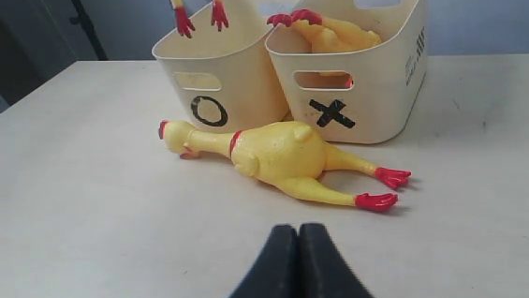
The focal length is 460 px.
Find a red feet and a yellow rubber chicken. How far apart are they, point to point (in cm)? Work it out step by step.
Red feet: at (381, 202), depth ~ 49.7 cm
Yellow rubber chicken: at (286, 154), depth ~ 54.0 cm
Gap across the image ~ 11.6 cm
Depth gap = 54.0 - 49.7 = 4.3 cm
Distance = sqrt(gap across the image**2 + depth gap**2) = sqrt(11.6**2 + 4.3**2) = 12.4 cm
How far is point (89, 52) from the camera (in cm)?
135.3
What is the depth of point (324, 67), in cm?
53.6
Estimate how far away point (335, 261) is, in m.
0.095
